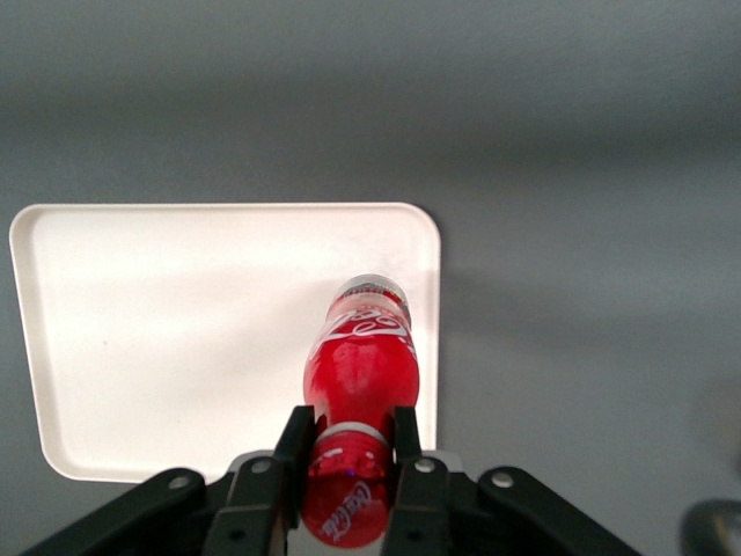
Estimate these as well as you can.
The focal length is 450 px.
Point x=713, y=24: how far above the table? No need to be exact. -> Approx. 0 centimetres
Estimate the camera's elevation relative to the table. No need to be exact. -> Approx. 38 centimetres
